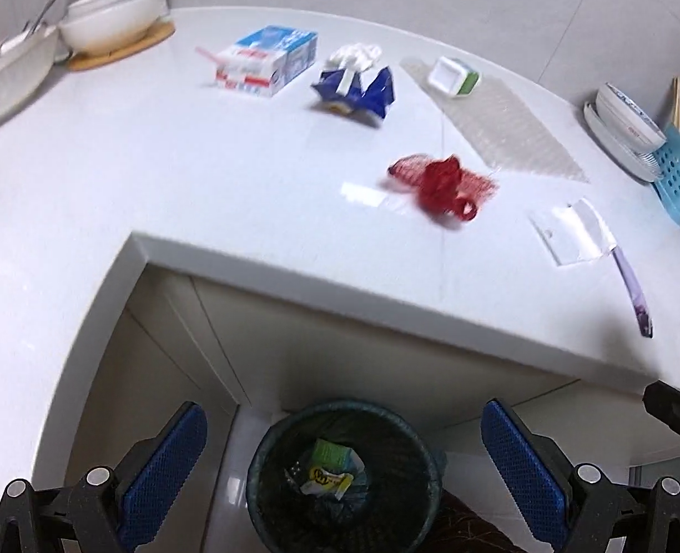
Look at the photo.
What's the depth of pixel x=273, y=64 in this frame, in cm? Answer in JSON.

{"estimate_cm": 26.6}

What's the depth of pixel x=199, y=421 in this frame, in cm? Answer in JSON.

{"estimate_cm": 9.7}

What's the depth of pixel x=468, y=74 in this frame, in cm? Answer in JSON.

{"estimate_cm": 30.8}

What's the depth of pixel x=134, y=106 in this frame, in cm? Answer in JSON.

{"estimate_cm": 27.3}

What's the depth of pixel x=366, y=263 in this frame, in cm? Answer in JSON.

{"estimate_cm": 20.8}

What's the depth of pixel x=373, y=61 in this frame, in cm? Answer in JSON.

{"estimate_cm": 35.7}

